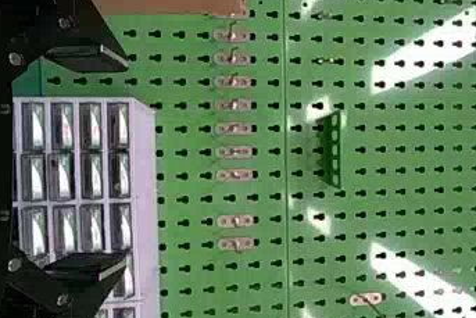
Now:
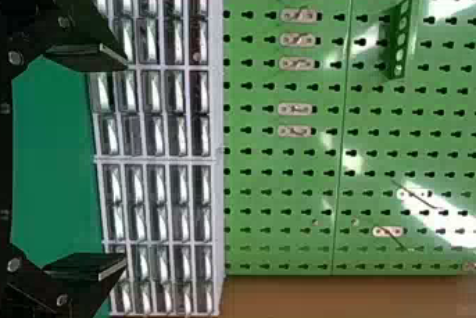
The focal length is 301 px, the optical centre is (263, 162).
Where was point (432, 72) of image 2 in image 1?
[369, 176]
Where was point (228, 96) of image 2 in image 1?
[163, 211]
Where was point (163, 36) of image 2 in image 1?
[79, 170]
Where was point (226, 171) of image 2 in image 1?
[164, 293]
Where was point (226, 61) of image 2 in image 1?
[160, 176]
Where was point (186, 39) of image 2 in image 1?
[105, 172]
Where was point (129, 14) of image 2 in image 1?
[40, 149]
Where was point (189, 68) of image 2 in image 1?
[109, 202]
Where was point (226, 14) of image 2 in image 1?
[160, 129]
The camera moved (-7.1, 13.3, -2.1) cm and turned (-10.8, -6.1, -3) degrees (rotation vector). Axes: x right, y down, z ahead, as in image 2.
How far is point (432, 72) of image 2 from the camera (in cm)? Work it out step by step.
Match in image 1: (369, 176)
Lens distortion: small
Without the rotation = (369, 176) rotated by (10.8, 6.1, 3) degrees = (408, 125)
Shift in y = 125 - 72 = 53 px
Pixels from centre = 125 - 162 = -37 px
Depth = (focal length * move down - pixels from centre * move ahead) / shift = (301 * 13.3 - (-37) * (-2.1)) / 53 = (4003.3 - 77.7) / 53 = 3925.6 / 53 = 74.1 cm
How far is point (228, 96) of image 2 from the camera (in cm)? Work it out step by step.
Match in image 1: (163, 211)
Lens distortion: small
Without the rotation = (163, 211) rotated by (10.8, 6.1, 3) degrees = (198, 149)
Shift in y = 149 - 96 = 53 px
Pixels from centre = 149 - 162 = -13 px
Depth = (focal length * move down - pixels from centre * move ahead) / shift = (301 * 13.3 - (-13) * (-2.1)) / 53 = (4003.3 - 27.3) / 53 = 3976 / 53 = 75.0 cm
